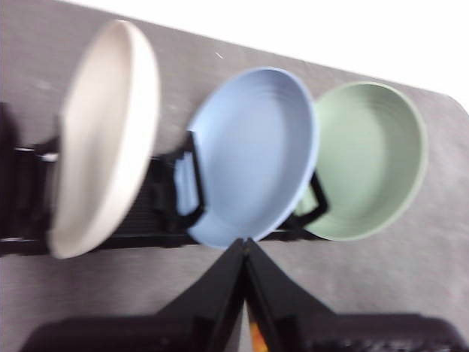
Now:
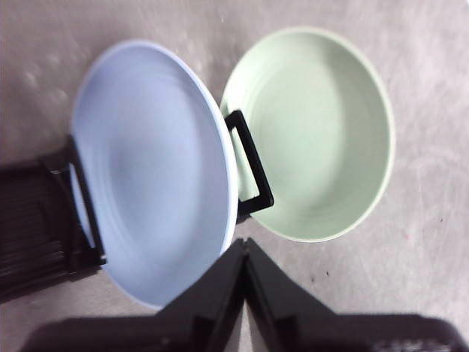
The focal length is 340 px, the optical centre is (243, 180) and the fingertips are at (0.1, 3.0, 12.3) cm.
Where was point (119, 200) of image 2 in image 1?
[213, 185]
